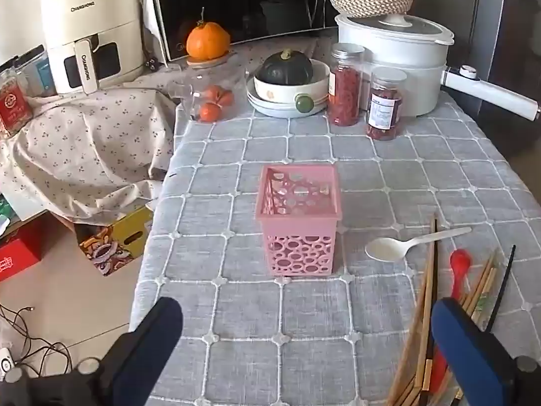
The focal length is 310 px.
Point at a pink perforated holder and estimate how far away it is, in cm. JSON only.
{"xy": [300, 220], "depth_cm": 26.2}
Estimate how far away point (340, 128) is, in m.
0.531
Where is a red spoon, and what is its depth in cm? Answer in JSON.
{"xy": [457, 268], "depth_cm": 31.9}
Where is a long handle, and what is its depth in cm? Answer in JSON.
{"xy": [493, 92], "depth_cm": 45.8}
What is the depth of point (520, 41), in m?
0.533
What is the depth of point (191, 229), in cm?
37.8
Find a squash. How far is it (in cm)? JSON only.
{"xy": [286, 68], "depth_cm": 51.0}
